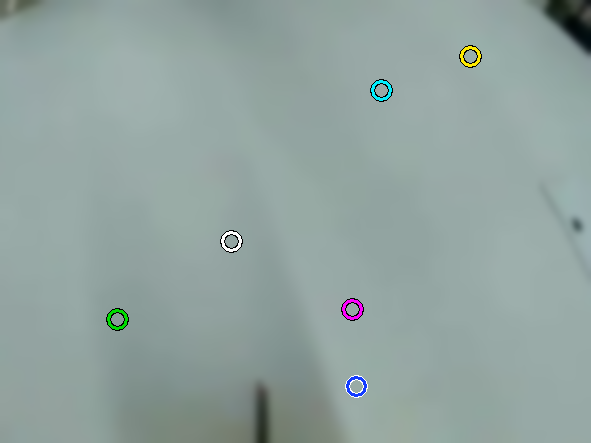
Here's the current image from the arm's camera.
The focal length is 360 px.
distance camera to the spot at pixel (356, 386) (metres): 0.13
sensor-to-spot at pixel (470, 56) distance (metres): 0.29
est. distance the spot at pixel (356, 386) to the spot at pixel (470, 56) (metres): 0.32
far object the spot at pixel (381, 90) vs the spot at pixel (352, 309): spot at pixel (381, 90)
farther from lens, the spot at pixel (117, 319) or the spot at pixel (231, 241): spot at pixel (231, 241)
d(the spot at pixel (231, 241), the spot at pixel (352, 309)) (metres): 0.06
